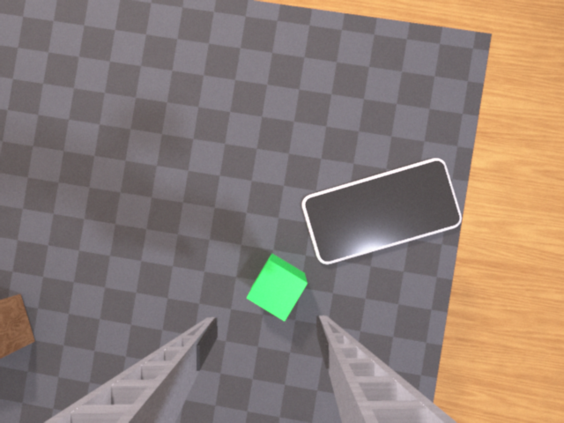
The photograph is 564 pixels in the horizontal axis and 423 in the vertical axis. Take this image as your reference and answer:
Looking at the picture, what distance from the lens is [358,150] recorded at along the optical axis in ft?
0.87

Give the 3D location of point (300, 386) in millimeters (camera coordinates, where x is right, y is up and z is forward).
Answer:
(18, -179, 265)

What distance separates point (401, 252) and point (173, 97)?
28.4 centimetres

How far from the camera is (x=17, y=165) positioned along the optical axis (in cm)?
27.4

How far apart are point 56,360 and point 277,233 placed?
26.7 cm

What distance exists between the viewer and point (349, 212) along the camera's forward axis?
25.6 cm

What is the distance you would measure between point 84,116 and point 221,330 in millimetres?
266

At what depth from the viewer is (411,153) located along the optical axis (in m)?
0.26

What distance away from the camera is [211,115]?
0.882ft

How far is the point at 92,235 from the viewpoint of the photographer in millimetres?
271

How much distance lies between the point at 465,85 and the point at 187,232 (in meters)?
0.32

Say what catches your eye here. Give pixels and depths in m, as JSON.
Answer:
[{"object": "block", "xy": [278, 287], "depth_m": 0.227}, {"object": "phone", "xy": [382, 211], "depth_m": 0.256}]

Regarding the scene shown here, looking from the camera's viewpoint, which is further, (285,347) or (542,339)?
(542,339)

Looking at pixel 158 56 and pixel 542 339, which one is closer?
pixel 158 56

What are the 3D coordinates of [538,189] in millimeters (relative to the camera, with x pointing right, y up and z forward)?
(932, 81, 940)

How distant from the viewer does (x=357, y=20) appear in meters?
0.27

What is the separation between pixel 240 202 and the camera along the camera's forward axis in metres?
0.27
